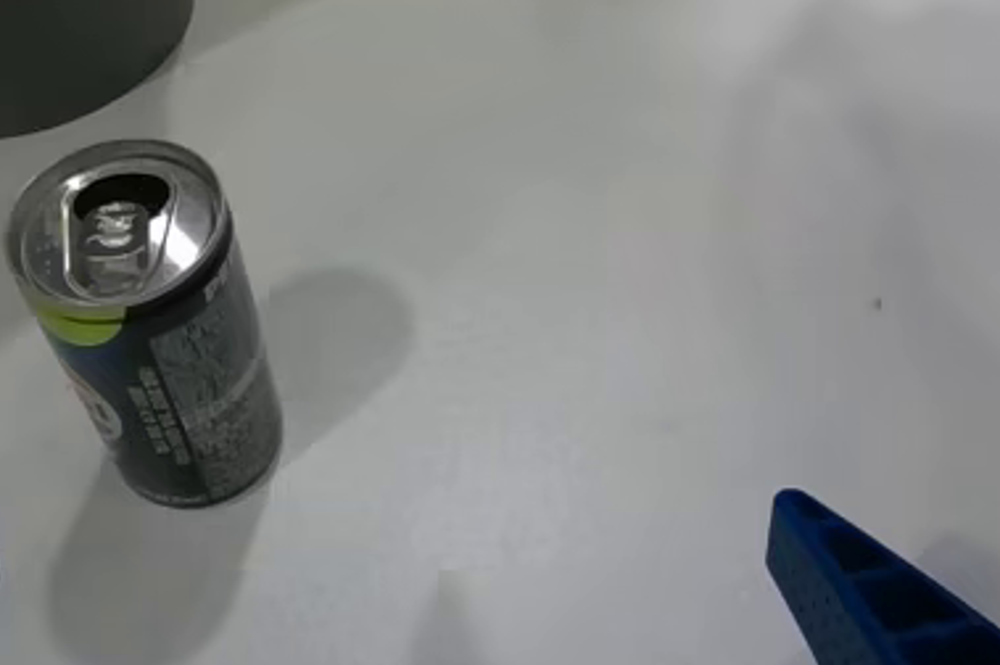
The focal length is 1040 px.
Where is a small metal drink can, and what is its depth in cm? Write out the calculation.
Location: (143, 281)
Endpoints: (58, 357), (251, 293)
Size in pixels = sqrt((251 - 58)^2 + (357 - 293)^2) = 203 px
Real size ≈ 4.9 cm
Depth = focal length * real size / size in pixels = 1040 * 4.9 / 203 = 25.1 cm
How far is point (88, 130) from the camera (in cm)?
41.6
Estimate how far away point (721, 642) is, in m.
0.277
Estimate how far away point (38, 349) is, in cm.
34.8
